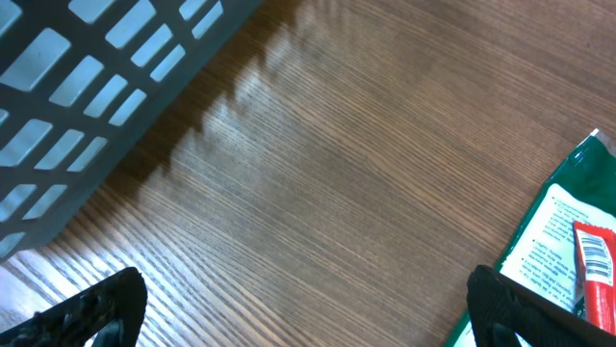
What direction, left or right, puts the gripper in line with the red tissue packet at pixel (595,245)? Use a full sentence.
With respect to the fingers, the red tissue packet at pixel (595,245) is located on the right.

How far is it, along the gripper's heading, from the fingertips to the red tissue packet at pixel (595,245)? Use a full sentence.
For the fingertips to be even with the red tissue packet at pixel (595,245), the arm must advance 0.086 metres.

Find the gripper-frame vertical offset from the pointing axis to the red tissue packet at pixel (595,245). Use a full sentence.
For the arm to point straight at the red tissue packet at pixel (595,245), its up/down shift in the gripper frame is 0.055 metres down.

